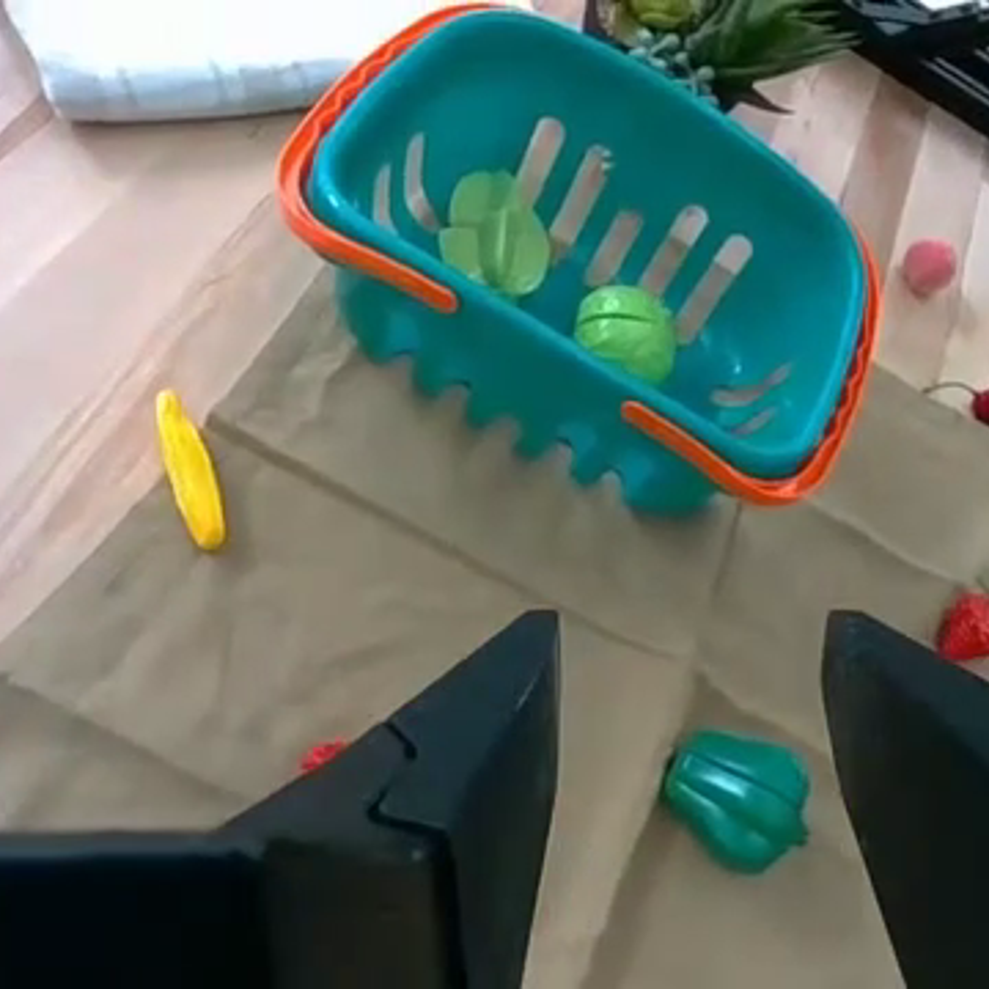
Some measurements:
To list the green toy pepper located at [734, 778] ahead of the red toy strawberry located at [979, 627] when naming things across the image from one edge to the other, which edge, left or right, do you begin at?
left
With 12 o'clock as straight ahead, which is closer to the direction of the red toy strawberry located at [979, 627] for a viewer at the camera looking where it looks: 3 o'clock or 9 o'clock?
3 o'clock
